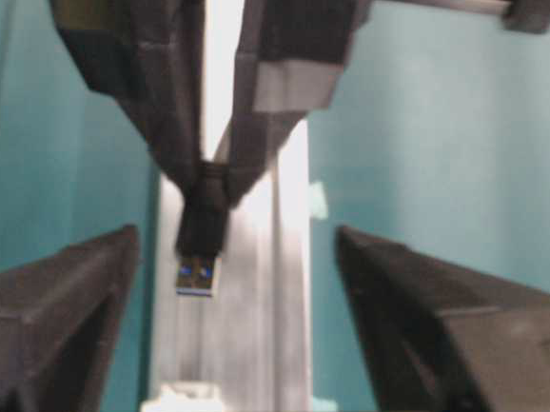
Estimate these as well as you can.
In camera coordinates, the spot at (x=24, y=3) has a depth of 30 cm.
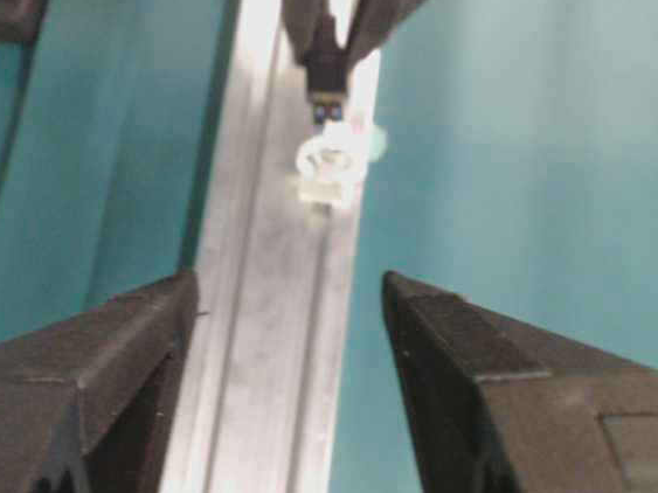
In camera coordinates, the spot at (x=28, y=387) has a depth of 8 cm.
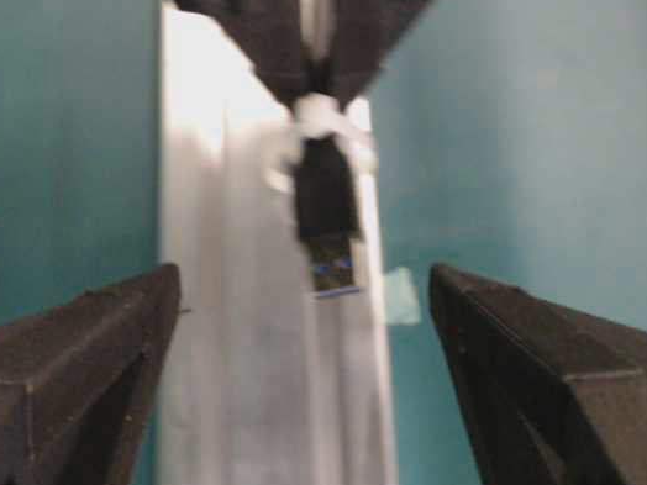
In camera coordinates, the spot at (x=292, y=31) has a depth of 14 cm.
